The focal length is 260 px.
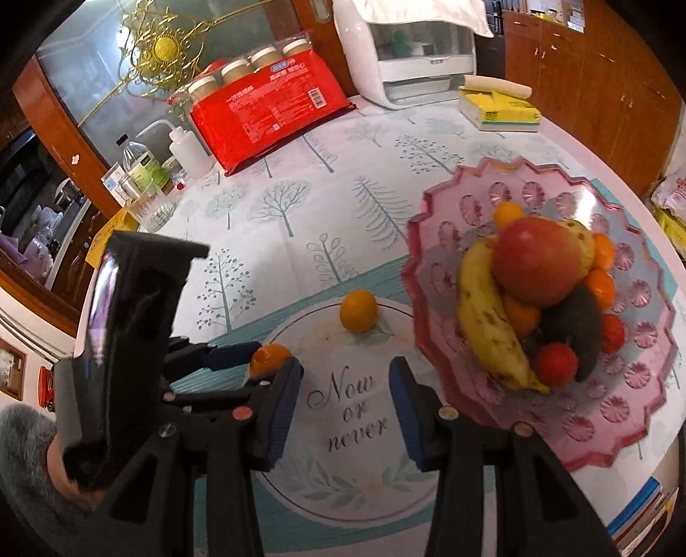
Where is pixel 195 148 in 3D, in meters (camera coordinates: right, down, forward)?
(-0.310, -0.306, 0.421)

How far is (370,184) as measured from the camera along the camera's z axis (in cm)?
31.6

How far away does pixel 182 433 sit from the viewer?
6.4 centimetres

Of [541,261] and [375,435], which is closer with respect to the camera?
[541,261]

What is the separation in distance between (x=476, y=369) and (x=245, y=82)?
1.703ft

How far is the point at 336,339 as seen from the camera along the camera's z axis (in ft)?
0.747

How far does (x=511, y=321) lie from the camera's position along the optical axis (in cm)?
16.2

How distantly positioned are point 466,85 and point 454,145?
137mm

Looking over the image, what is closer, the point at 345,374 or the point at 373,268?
the point at 345,374

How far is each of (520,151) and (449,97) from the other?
22.9cm

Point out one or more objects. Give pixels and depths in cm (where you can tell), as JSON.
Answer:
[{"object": "red multipack", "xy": [266, 112], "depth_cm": 36.7}, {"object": "yellow tissue pack", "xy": [497, 112], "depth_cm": 29.9}, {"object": "pink fruit bowl", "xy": [622, 407]}, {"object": "white appliance", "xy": [420, 56]}, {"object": "smaller orange", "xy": [359, 311], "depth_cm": 20.8}]

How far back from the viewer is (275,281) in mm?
274

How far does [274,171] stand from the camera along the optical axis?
0.389 metres

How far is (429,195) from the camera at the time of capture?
7.44 inches

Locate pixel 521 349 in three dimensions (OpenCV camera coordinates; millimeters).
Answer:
(115, 36, 139)

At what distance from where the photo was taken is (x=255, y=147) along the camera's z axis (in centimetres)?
39.5

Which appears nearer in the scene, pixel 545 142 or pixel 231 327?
pixel 231 327

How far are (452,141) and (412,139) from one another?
2.53 inches
